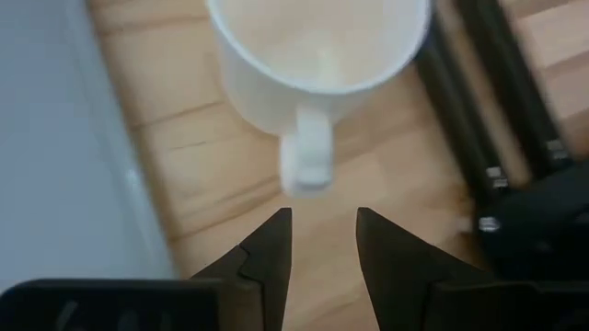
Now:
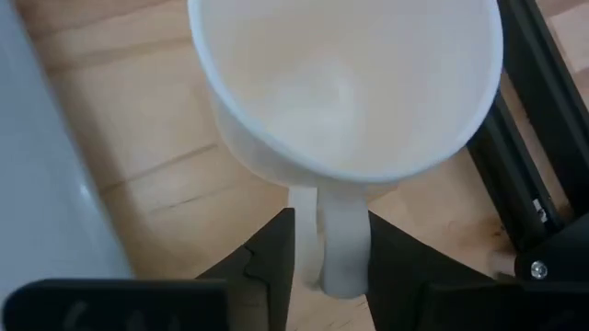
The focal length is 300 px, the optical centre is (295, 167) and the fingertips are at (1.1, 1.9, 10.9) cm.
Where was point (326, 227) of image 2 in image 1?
[300, 135]
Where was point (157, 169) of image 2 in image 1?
[174, 117]
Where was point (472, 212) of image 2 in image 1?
[439, 178]
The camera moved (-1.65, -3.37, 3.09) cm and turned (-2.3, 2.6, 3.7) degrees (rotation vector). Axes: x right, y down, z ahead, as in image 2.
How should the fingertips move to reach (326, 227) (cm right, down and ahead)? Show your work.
In image 1: (300, 135)
Lens distortion: small
Without the rotation = (300, 135) rotated by (2.3, -2.6, -3.7) degrees = (284, 123)
Parallax in y = 123 − 227 = -104 px
Pixels from centre = 123 − 167 = -44 px
Depth = (focal length × move down − pixels from centre × move ahead) ÷ parallax = (300 × (-3.37) − (-44) × 3.09) ÷ (-104) = (-1011 − (-135.96)) ÷ (-104) = -875.04 ÷ (-104) = 8.4 cm
Right of the camera = (x − centre x) × depth ÷ focal length = (326 − 295) × 8.4 ÷ 300 = 0.9 cm
Down from the camera = (y − centre y) × depth ÷ focal length = (227 − 167) × 8.4 ÷ 300 = 1.7 cm
Offset = (right, down, depth) − fingertips = (0.9, 1.7, 8.4) − (1.1, 1.9, 10.9) = (-0.2, -0.2, -2.5) cm
Between the fingers? maybe
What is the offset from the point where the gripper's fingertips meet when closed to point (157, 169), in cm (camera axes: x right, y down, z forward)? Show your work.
In image 1: (174, 117)
Lens distortion: small
Without the rotation = (174, 117) rotated by (2.3, -2.6, -3.7) degrees = (153, 112)
Parallax in y = 112 − 169 = -57 px
Pixels from centre = 112 − 167 = -55 px
Depth = (focal length × move down − pixels from centre × move ahead) ÷ parallax = (300 × (-3.37) − (-55) × 3.09) ÷ (-57) = (-1011 − (-169.95)) ÷ (-57) = -841.05 ÷ (-57) = 14.8 cm
Right of the camera = (x − centre x) × depth ÷ focal length = (157 − 295) × 14.8 ÷ 300 = -6.8 cm
Down from the camera = (y − centre y) × depth ÷ focal length = (169 − 167) × 14.8 ÷ 300 = 0.1 cm
Offset = (right, down, depth) − fingertips = (-6.8, 0.1, 14.8) − (1.1, 1.9, 10.9) = (-7.9, -1.8, 3.9) cm
Between the fingers? no
